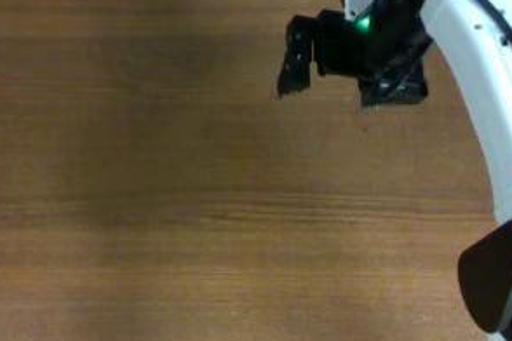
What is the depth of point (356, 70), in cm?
72.1
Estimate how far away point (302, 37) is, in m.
0.739
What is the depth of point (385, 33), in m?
0.677
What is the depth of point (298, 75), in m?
0.732
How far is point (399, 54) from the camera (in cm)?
69.5
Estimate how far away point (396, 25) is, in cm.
66.4
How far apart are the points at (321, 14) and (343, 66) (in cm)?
5.4
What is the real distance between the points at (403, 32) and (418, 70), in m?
0.091
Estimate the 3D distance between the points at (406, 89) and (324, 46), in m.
0.092
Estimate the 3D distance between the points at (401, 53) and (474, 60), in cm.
14.5
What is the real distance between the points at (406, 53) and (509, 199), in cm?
20.9
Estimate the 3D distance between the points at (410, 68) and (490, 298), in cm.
26.4
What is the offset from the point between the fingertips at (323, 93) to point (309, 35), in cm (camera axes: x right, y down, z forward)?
-2.6, -4.4, -8.1
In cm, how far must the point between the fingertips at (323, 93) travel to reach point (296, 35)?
10.3
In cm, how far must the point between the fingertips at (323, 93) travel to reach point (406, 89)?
10.4
